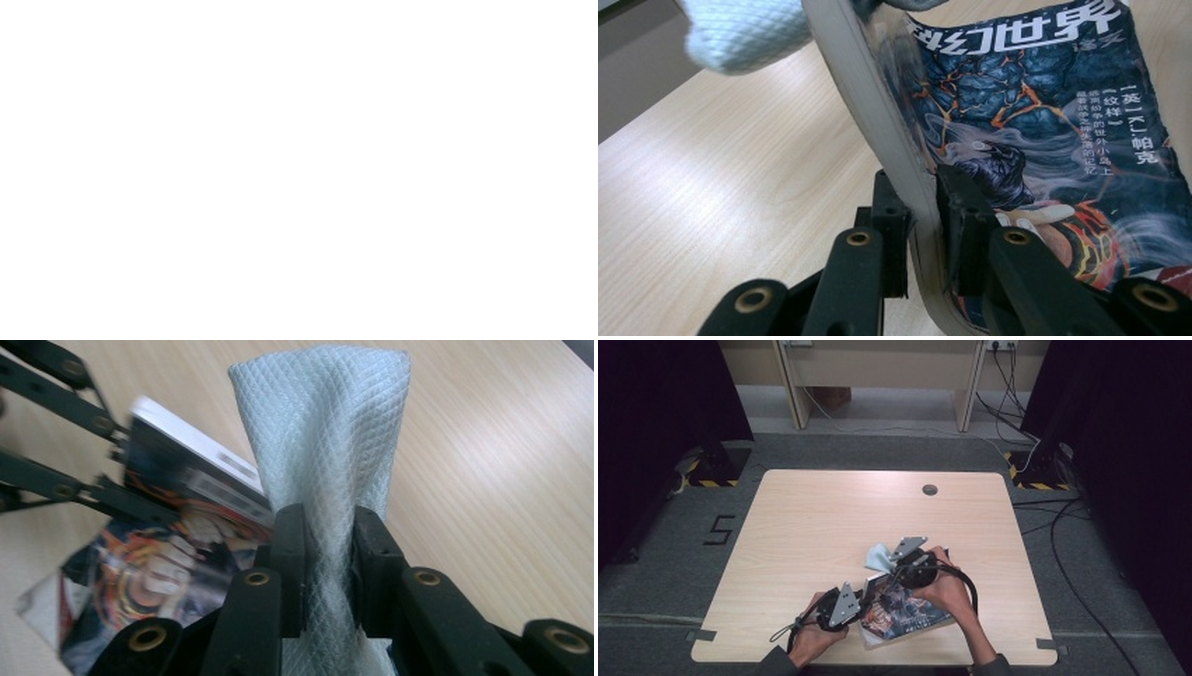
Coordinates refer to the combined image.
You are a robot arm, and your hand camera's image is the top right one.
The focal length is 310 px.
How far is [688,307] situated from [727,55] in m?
0.162

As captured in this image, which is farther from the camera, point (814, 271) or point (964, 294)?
point (814, 271)

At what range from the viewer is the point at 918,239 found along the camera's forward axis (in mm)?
85

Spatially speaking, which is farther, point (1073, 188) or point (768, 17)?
point (1073, 188)

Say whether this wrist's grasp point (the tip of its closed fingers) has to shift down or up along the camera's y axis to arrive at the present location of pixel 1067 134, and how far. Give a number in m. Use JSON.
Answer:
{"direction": "up", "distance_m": 0.021}

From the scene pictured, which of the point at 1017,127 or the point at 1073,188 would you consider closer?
the point at 1073,188

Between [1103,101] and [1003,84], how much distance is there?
0.041 metres

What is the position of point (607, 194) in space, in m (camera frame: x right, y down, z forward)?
(-0.277, 0.026, 0.290)

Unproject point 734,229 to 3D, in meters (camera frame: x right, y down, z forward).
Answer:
(-0.111, 0.042, 0.209)

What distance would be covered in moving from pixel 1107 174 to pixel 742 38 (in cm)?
12.8

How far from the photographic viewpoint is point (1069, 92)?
0.127 meters

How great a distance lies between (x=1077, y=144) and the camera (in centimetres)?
11.6

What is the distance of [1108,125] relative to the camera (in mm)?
113

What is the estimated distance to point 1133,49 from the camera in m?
0.121

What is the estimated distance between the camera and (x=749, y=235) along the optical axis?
20.0 centimetres

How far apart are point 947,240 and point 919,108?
0.233ft

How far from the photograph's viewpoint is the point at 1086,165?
0.365 feet

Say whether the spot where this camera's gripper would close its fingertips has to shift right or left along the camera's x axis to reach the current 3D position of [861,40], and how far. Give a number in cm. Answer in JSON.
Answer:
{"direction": "left", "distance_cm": 1.7}

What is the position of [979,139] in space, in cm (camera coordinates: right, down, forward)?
(3.3, -1.1, 12.0)

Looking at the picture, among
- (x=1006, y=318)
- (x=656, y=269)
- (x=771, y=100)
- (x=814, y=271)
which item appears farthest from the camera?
(x=771, y=100)

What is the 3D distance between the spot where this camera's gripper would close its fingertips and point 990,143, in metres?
0.032

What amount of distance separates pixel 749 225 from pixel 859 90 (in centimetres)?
17.3

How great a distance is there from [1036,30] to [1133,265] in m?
0.115

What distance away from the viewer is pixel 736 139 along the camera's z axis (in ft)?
0.942

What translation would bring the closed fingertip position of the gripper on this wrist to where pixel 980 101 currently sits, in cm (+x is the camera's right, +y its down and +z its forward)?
(2.8, -3.7, 1.9)

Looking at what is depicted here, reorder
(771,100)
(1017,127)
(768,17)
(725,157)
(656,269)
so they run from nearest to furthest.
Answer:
1. (768,17)
2. (1017,127)
3. (656,269)
4. (725,157)
5. (771,100)

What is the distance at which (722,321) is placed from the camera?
0.163 feet
